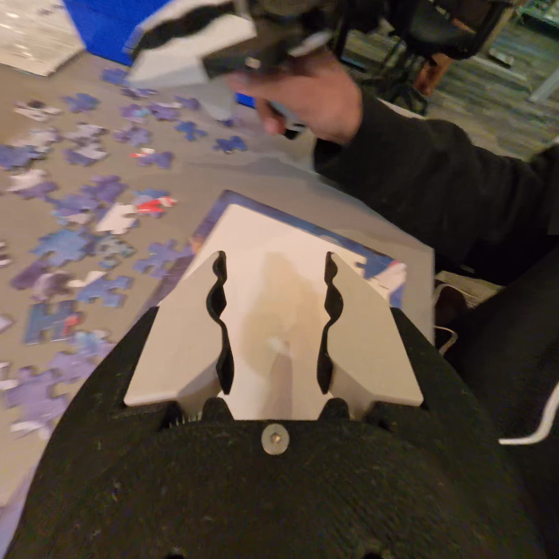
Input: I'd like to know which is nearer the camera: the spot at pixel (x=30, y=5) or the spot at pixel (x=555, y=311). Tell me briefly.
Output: The spot at pixel (x=555, y=311) is closer to the camera.
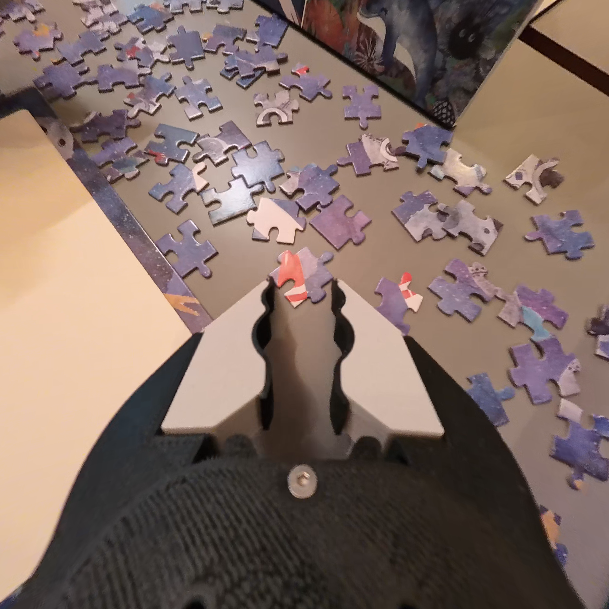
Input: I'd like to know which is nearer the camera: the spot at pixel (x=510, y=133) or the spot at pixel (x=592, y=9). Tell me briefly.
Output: The spot at pixel (x=510, y=133) is closer to the camera.
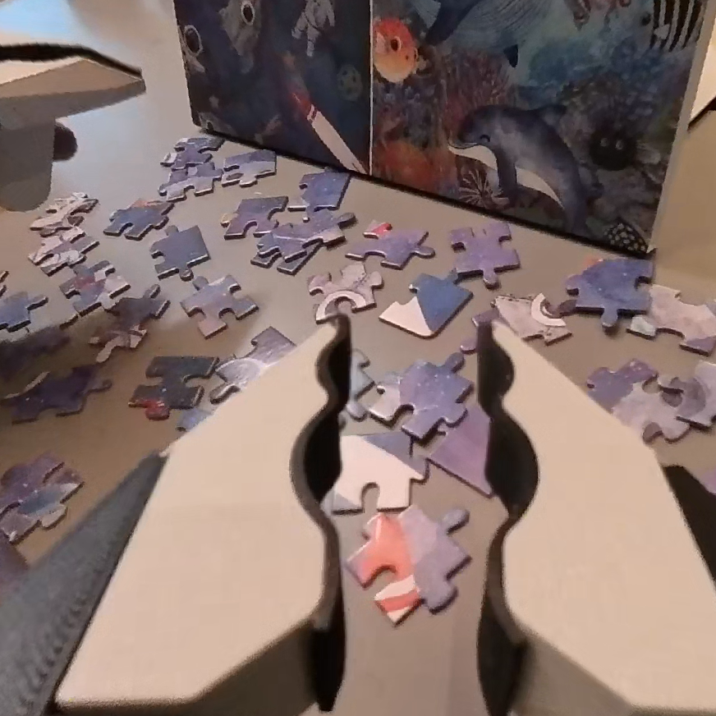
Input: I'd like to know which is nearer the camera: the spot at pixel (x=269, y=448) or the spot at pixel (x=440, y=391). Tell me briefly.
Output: The spot at pixel (x=269, y=448) is closer to the camera.
